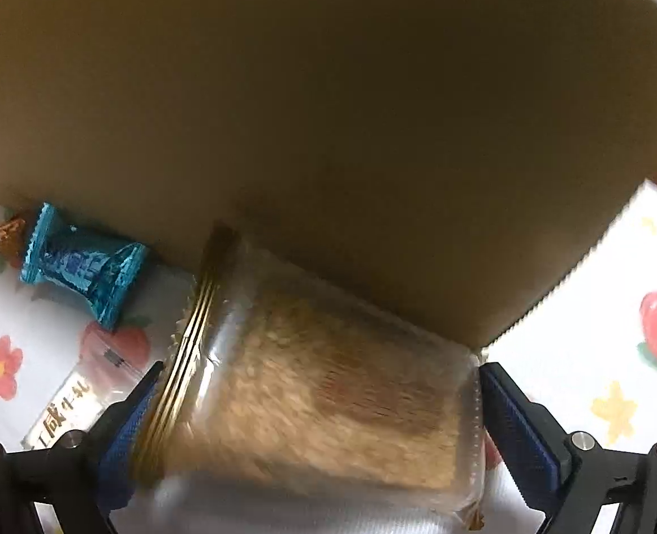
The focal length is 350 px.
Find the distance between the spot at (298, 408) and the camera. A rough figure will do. approx. 9cm
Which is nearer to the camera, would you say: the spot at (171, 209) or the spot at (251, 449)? the spot at (251, 449)
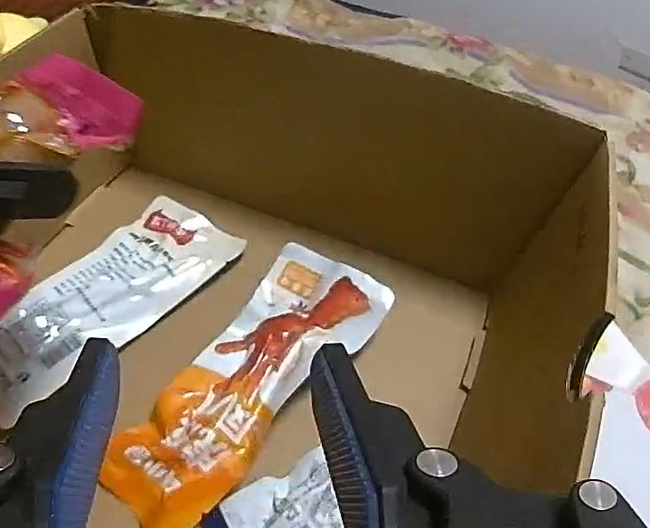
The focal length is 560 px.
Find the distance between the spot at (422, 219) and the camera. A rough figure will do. approx. 31cm
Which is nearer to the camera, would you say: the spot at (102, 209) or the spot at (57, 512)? the spot at (57, 512)
